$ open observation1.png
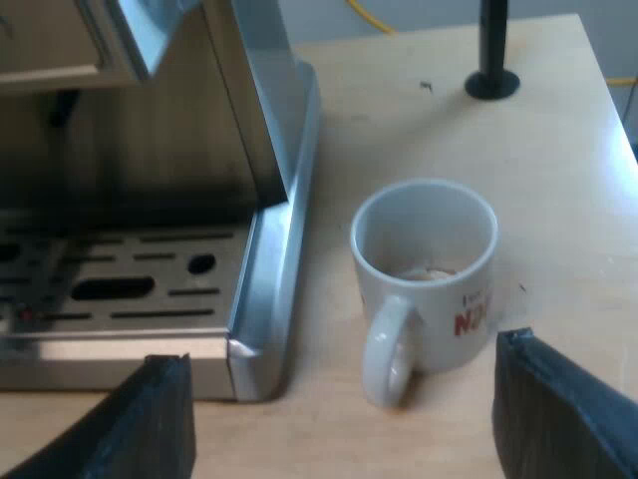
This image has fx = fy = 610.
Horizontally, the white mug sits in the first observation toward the right.
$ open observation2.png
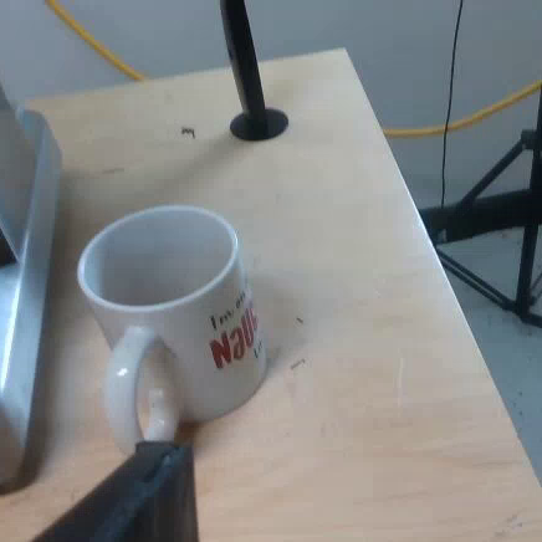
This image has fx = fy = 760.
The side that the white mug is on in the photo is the left.
